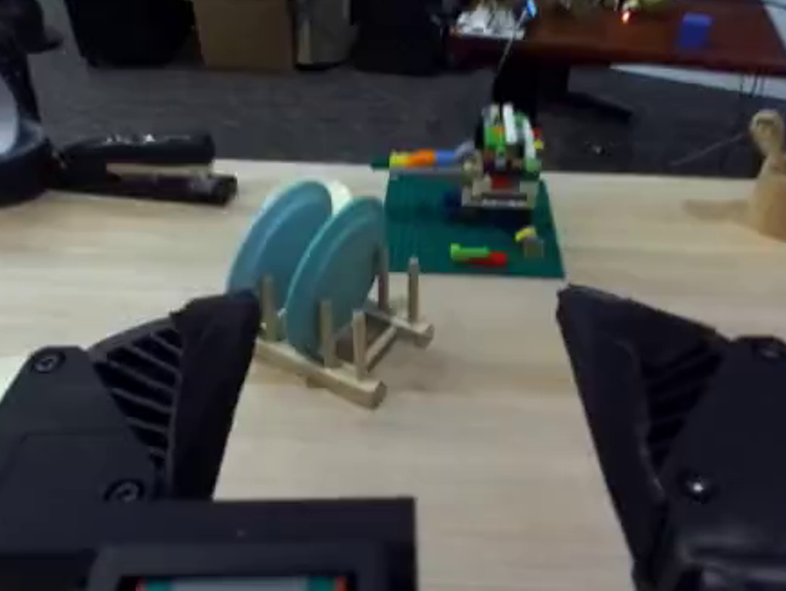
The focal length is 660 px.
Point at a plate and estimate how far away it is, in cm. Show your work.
Location: (337, 265)
Edge pixels: (299, 348), (374, 197)
Apparent span = √((374 - 299)² + (348 - 197)²) = 169 px
Actual span ≈ 11.0 cm
Depth = focal length × actual span / apparent span = 660 × 11.0 / 169 = 43.0 cm
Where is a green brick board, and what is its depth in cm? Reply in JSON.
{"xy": [426, 229], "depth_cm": 60.7}
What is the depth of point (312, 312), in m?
0.42
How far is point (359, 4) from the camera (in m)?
3.16
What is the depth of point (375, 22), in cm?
314.8
